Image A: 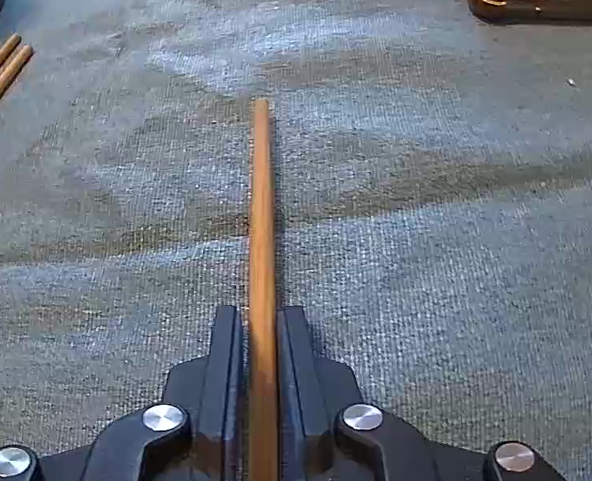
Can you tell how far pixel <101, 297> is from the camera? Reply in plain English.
Maybe 5.7 in.
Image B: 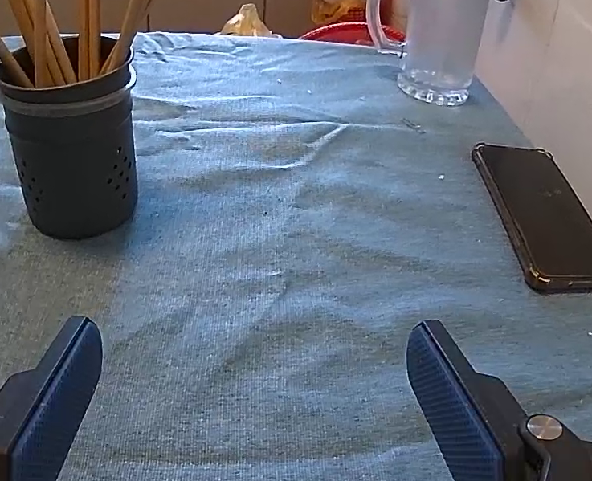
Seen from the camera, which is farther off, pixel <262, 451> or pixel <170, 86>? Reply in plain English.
Pixel <170, 86> is deeper.
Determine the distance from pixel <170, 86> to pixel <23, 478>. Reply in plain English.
My estimate is 16.9 in.
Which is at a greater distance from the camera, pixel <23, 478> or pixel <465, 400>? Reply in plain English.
Farther: pixel <465, 400>
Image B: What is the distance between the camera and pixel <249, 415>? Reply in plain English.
About 8.3 in from the camera.
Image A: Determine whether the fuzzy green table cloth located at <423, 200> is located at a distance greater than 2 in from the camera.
yes
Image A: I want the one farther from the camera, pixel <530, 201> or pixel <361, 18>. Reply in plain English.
pixel <361, 18>
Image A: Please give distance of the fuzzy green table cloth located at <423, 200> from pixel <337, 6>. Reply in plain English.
I get 3.9 in.
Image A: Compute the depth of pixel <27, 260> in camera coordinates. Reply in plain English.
Pixel <27, 260> sits about 6.0 in away.
